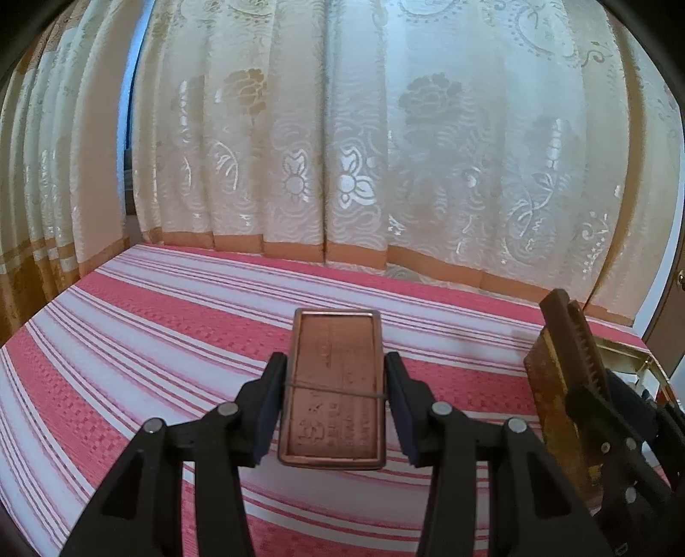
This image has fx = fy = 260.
Would a 90 mm slot accommodate the flat copper-coloured tin widthwise?
Yes.
If I drew a straight line from the flat copper-coloured tin @ column 334, row 388 to the red-and-white striped cloth @ column 150, row 343, how long would it be, in mm?
212
Report the depth value at the red-and-white striped cloth. I need it in mm.
209
